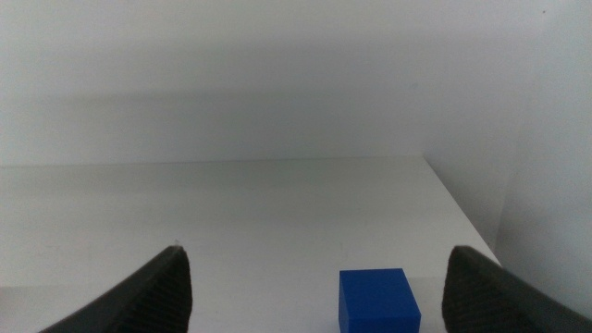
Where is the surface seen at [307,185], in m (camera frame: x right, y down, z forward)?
(0.025, 0.024, 0.585)

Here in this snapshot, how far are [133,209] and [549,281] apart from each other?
1.881 feet

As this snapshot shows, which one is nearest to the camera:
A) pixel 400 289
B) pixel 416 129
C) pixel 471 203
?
pixel 400 289

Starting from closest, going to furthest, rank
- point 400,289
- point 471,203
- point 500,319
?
point 500,319 < point 400,289 < point 471,203

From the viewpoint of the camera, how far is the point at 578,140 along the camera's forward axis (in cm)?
52.1

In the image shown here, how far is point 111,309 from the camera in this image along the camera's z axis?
0.083 m

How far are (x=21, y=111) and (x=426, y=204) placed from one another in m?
0.587

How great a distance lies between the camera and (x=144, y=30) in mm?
569

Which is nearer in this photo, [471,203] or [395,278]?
[395,278]

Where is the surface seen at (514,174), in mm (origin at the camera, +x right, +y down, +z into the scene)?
(355, 9, 664)

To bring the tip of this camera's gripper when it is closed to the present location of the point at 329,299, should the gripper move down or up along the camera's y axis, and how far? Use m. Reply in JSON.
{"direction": "down", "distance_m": 0.086}

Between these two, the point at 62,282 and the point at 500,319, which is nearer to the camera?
the point at 500,319

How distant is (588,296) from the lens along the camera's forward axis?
51.0 cm

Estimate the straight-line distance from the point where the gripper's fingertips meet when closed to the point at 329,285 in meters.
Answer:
0.290

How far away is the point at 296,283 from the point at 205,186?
0.787 ft

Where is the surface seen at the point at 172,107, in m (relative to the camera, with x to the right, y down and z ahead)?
(-0.173, -0.090, 0.617)

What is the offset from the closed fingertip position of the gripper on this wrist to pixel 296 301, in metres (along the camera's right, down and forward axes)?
(-0.001, 0.087, 0.258)

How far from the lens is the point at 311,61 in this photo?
59.2 cm

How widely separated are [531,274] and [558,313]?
641mm

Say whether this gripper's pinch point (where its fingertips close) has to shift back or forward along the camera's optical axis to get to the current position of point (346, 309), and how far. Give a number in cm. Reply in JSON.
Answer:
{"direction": "forward", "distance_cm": 18.6}

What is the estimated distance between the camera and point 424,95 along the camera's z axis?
61.8 cm

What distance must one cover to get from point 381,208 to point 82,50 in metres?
0.456

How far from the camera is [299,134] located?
0.641 meters

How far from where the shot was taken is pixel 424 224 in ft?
1.610

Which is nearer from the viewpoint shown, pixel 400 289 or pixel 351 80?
pixel 400 289

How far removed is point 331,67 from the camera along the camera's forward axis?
59.6 centimetres

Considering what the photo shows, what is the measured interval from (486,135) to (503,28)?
6.24 inches
